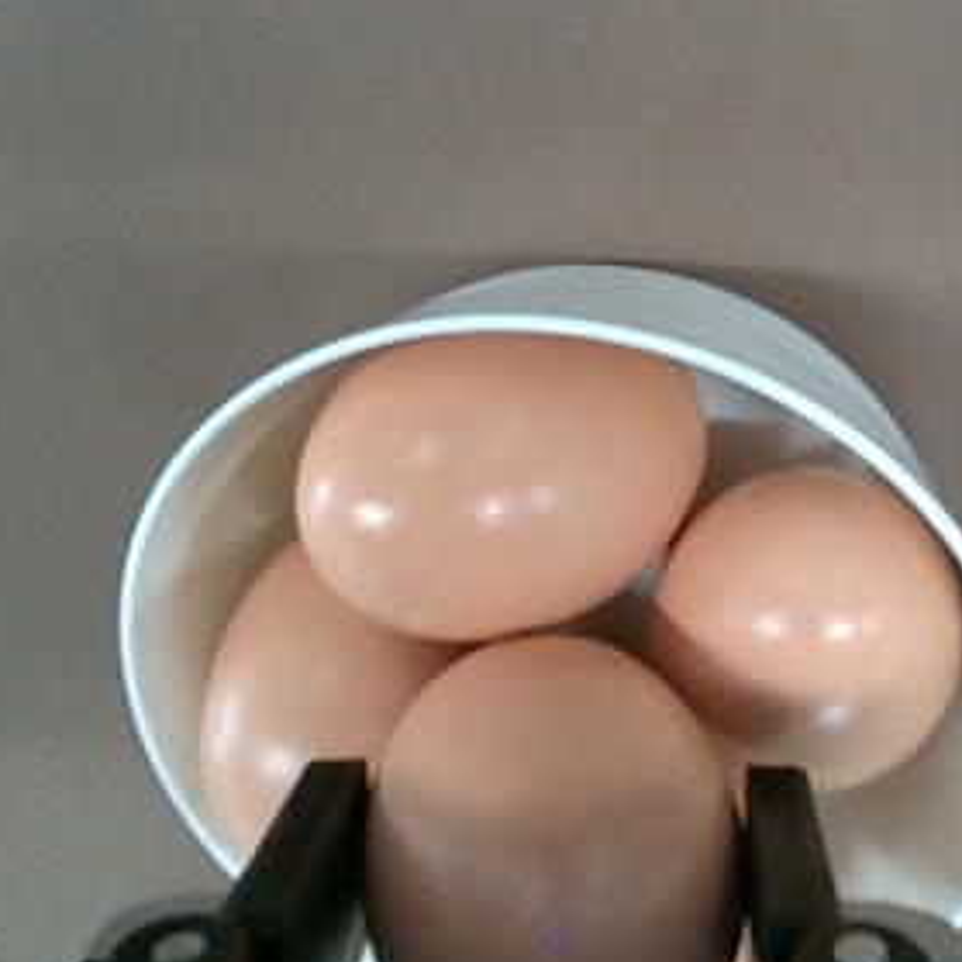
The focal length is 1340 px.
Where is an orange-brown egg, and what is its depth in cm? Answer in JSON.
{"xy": [805, 625], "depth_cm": 16.3}
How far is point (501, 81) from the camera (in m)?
0.182
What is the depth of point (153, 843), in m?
0.260
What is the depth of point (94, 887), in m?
0.269
